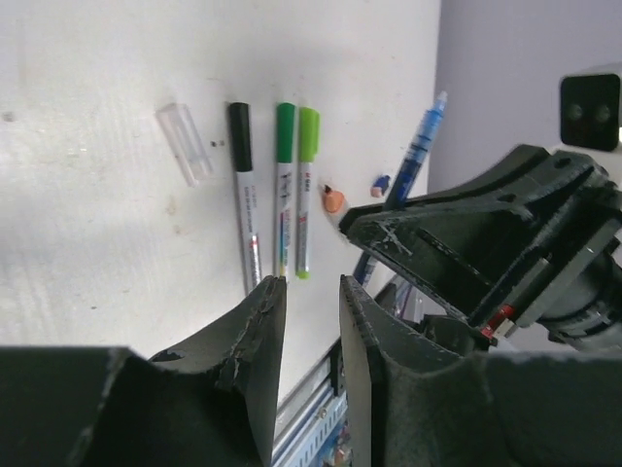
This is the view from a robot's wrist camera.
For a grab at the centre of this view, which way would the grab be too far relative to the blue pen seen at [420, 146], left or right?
Left

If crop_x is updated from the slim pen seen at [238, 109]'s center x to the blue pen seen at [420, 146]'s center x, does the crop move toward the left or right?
Right

